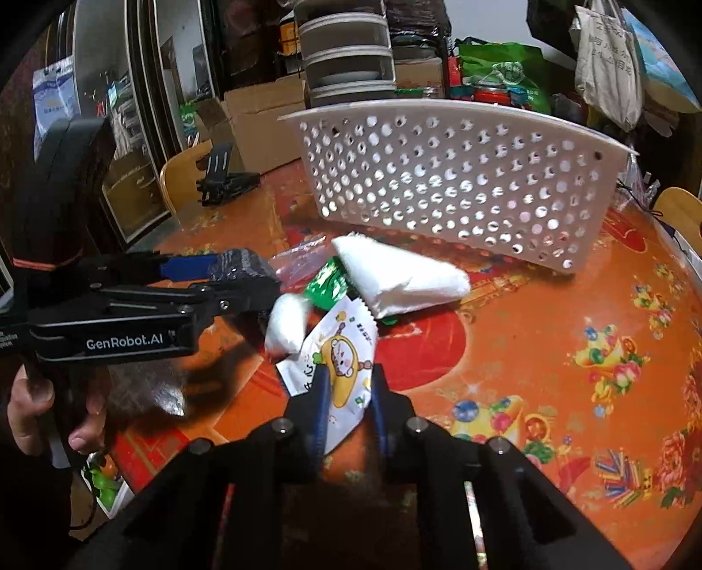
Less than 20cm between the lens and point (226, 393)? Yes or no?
yes
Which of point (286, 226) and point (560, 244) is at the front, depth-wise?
point (560, 244)
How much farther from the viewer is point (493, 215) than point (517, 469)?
12.6cm
